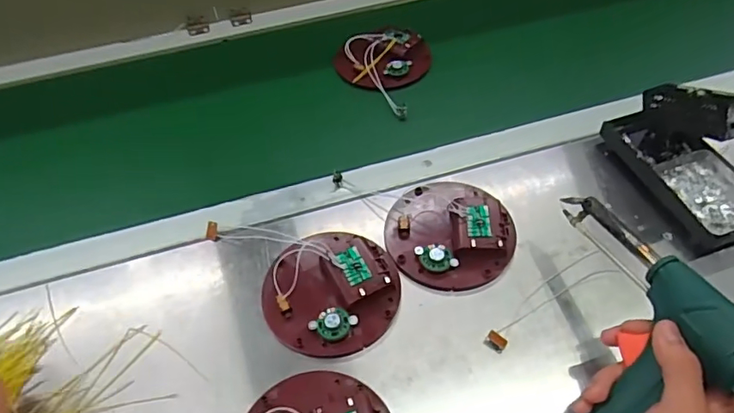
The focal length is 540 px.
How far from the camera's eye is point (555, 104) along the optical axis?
123.7cm

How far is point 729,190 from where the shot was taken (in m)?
0.540

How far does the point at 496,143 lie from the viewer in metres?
0.628

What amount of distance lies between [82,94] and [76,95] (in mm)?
12

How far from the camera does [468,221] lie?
50.7cm

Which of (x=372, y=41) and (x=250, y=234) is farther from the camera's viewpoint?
(x=372, y=41)

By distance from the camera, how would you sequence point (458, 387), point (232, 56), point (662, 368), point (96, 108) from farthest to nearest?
1. point (232, 56)
2. point (96, 108)
3. point (458, 387)
4. point (662, 368)

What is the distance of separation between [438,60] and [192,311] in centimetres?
86.3

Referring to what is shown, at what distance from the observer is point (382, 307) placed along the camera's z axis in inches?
18.38

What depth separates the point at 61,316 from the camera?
1.605 ft

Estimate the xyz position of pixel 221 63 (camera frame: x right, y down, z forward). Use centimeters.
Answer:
(-30.8, -30.3, 113.9)

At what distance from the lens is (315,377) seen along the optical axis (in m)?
0.436

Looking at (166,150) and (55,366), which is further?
(166,150)

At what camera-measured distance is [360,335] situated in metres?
0.455

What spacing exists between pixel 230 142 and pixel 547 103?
2.385 ft

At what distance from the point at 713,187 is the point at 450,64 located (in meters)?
0.727

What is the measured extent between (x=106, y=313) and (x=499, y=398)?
0.353m

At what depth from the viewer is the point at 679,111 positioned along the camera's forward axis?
1.781 feet

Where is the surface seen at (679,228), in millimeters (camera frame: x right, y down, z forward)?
(304, 21, 524)

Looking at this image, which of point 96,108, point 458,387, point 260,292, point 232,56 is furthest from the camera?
point 232,56

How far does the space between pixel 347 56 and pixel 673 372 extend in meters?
0.514

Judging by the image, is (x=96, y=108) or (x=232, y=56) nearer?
(x=96, y=108)

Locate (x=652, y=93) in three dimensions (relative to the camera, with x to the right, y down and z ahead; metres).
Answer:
(0.292, -0.116, 0.550)
